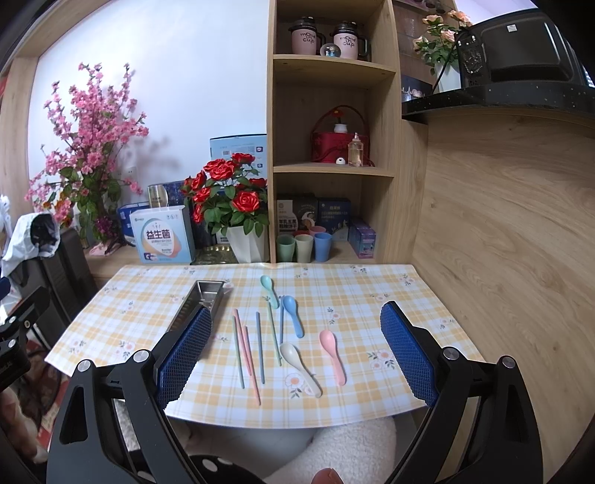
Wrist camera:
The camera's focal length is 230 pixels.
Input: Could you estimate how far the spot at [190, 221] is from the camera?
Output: 95.7 cm
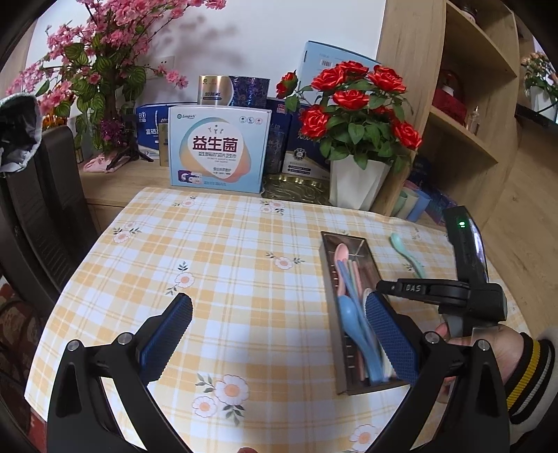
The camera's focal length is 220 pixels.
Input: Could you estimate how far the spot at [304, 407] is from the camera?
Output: 18.2 cm
